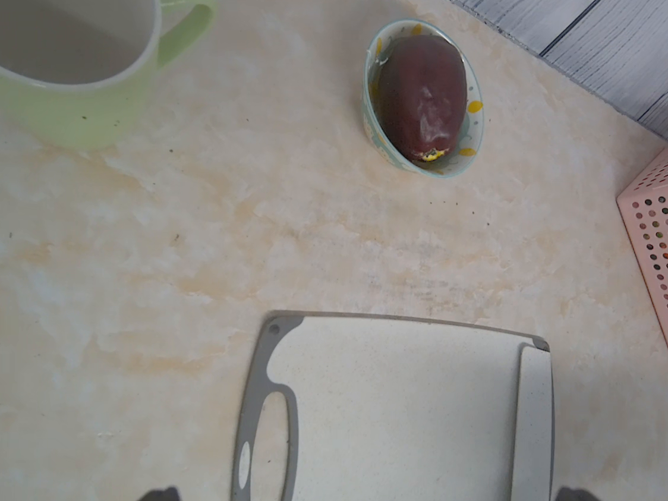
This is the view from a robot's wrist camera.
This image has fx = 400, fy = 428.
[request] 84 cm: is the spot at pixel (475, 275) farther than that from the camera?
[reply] no
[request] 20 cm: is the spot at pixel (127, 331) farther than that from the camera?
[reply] yes
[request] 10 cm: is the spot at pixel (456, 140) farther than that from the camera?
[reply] yes
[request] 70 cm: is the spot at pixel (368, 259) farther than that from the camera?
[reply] no
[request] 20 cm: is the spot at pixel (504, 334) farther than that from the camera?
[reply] yes
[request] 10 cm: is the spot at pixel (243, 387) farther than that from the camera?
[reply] yes
